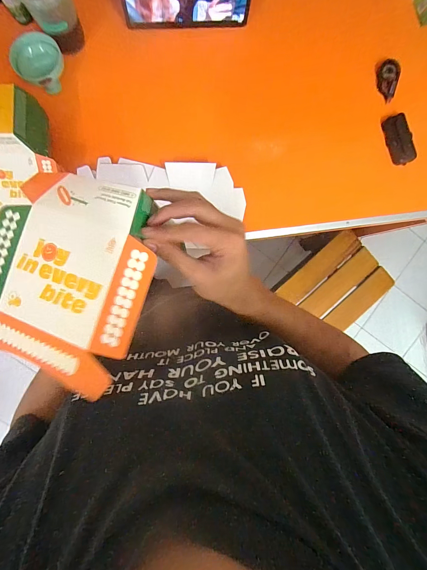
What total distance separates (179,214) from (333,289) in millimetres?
969

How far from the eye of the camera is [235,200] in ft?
2.022

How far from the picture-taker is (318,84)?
0.835 metres

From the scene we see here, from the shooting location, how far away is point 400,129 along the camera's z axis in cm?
63.5

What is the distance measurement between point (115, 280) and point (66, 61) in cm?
60.4

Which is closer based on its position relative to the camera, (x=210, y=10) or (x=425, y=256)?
(x=210, y=10)

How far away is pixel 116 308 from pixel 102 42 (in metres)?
0.669

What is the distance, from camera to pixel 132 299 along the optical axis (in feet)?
0.792

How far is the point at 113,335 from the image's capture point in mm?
239

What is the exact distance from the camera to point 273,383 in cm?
23.6

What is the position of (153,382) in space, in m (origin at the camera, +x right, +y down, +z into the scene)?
(-0.055, 0.089, 0.258)

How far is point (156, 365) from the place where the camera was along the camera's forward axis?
28.8 centimetres

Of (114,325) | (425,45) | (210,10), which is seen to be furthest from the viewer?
(425,45)

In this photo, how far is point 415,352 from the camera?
1.601 m

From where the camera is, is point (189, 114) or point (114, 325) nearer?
point (114, 325)

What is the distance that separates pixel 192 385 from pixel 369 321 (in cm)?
160.7

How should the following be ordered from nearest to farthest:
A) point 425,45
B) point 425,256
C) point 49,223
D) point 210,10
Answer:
point 49,223, point 210,10, point 425,45, point 425,256

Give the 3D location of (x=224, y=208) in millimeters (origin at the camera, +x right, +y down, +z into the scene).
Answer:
(24, -168, 621)

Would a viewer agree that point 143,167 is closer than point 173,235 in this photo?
No

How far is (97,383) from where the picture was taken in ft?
0.793

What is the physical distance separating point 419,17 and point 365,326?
1327 millimetres

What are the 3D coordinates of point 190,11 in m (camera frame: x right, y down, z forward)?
(-0.047, -0.548, 0.567)

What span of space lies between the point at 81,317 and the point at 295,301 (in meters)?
0.931
